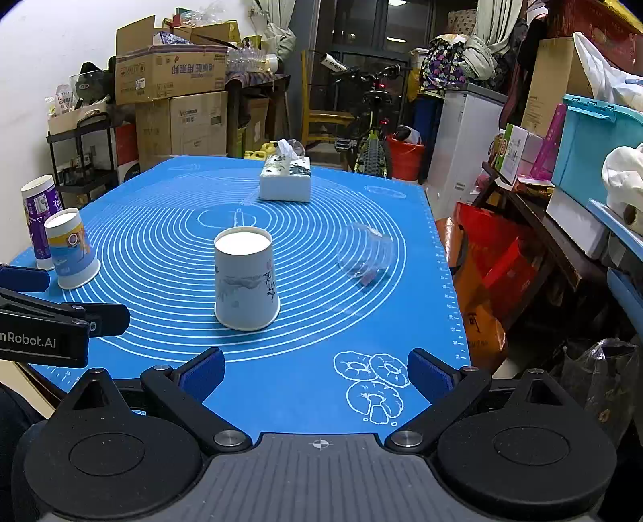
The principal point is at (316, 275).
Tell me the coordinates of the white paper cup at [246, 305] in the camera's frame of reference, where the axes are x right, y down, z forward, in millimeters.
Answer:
(-65, 21, 263)
